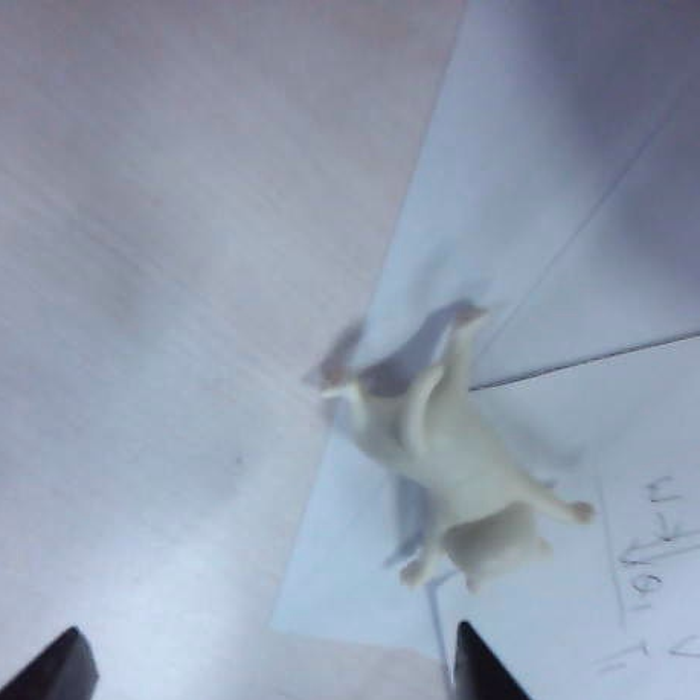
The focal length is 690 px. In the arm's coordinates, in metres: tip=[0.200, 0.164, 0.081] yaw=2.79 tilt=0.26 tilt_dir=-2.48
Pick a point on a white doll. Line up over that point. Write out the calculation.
White doll: pixel (427, 433)
Where the gripper would land: (268, 457)
Gap right in the picture ≈ 0.030 m
Gap up in the picture ≈ 0.011 m
Picture right, in the arm's axes = (cos(yaw), sin(yaw)) = (cos(2.79), sin(2.79)) = (-0.939, 0.344)
Picture up, in the arm's axes = (-sin(yaw), cos(yaw)) = (-0.344, -0.939)
Move = gap right × picture right + gap up × picture up = 0.030 × (-0.939, 0.344) + 0.011 × (-0.344, -0.939) = (-0.032, 0.000) m
Target = tip + move = (0.200, 0.164) + (-0.032, 0.000) = (0.168, 0.164) m
Length of the move = √((-0.032)² + 0.000²) = 0.032 m
Lined up before moving (within 0.02 m)? 0.032 ≥ 0.02, so no
